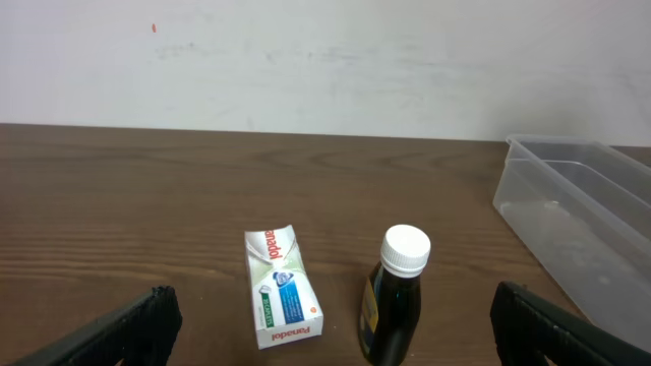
To line the gripper up with the container at pixel column 573, row 201, it needs to move 23.5 cm right.
To line the gripper up with the white Panadol box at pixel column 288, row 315, it needs to move 2.9 cm left.
To line the gripper up with the bottle, it needs to move 4.2 cm right.
According to the wrist camera, the bottle sits relative to the claw's center line at 10.4 cm down.
In camera coordinates, the white Panadol box has a depth of 24.8 cm.
